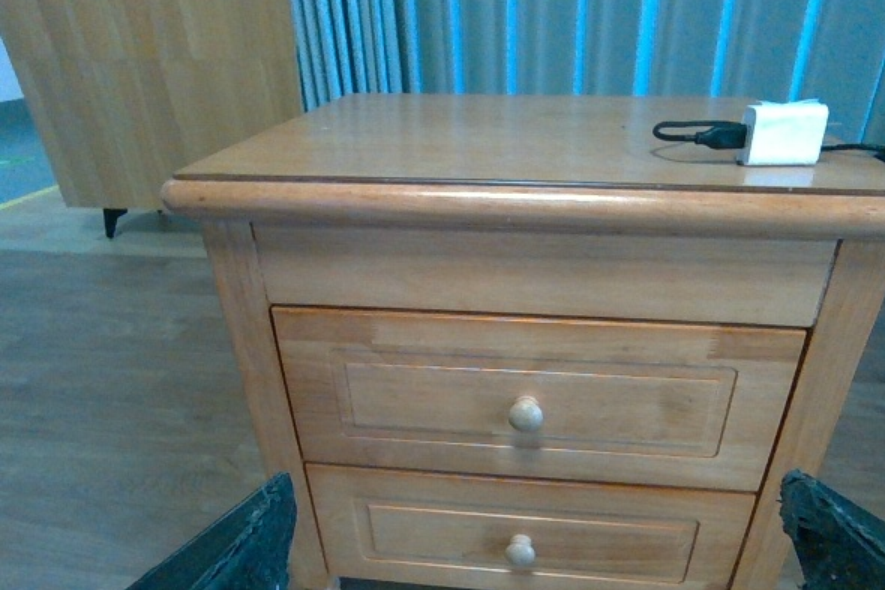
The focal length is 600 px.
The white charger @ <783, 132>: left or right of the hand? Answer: Right, no doubt.
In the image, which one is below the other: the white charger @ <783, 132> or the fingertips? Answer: In the image, the fingertips are below the white charger @ <783, 132>.
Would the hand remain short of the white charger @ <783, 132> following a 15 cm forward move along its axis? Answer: yep
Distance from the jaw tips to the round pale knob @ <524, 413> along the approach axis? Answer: Something like 27.6 cm.
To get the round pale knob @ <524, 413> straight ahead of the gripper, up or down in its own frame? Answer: Go down.
